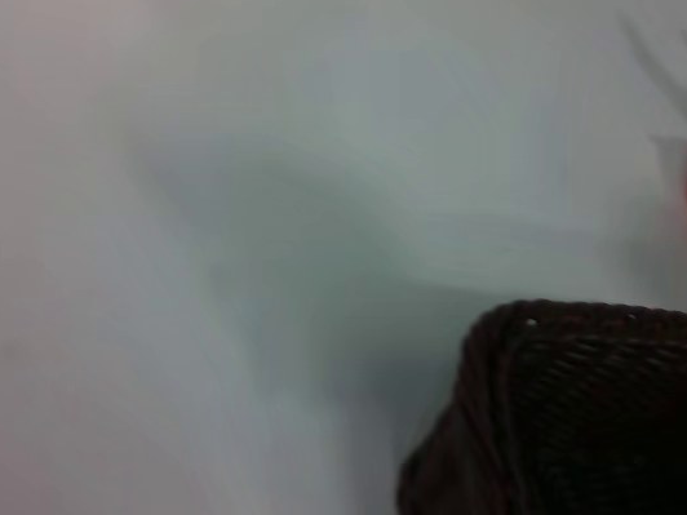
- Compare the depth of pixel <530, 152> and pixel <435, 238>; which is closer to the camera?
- Pixel <435, 238>.
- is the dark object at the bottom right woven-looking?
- yes, it looks woven
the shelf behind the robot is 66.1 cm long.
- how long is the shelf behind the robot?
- the shelf behind the robot is 66.1 cm long.
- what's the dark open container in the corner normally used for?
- it's normally used for holding or storing small things.
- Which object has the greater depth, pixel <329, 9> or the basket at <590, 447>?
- Pixel <329, 9>.
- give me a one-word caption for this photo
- basket
